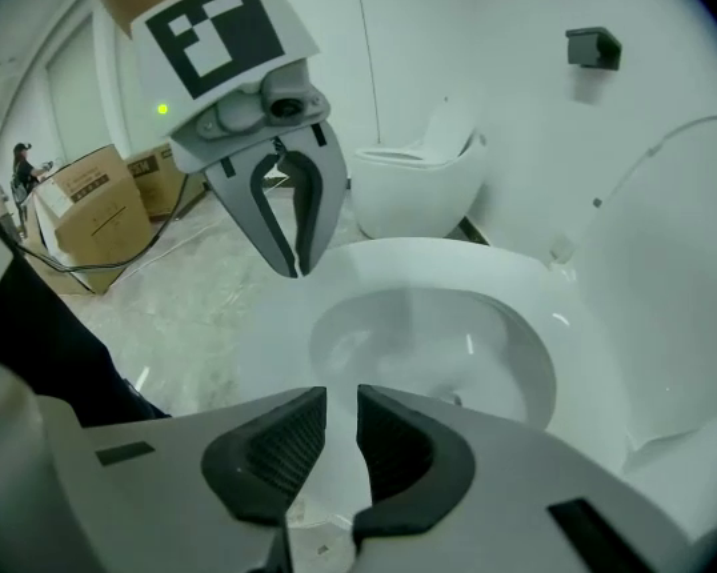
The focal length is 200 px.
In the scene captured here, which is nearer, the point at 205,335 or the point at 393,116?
the point at 205,335

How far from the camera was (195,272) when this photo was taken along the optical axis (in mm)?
773

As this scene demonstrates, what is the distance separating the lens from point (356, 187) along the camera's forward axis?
89.0 cm

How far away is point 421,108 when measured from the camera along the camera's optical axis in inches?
43.67

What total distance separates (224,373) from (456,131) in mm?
1320

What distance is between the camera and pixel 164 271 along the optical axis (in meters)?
0.758

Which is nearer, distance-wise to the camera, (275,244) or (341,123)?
(275,244)

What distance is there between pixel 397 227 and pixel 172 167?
1.504m

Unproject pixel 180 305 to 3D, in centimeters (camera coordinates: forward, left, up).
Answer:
(64.6, 71.9, -7.6)

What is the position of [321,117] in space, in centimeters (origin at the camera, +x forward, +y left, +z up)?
(11.2, 2.3, 11.4)

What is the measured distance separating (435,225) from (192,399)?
3.929ft

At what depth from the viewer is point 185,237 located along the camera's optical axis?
944mm

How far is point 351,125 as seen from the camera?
48.40 inches

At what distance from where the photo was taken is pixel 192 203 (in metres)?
1.204

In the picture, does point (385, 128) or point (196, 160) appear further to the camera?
point (385, 128)

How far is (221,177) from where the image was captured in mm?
105

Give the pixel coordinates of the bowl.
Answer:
[440, 335]

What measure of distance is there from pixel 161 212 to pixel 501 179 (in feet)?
6.952
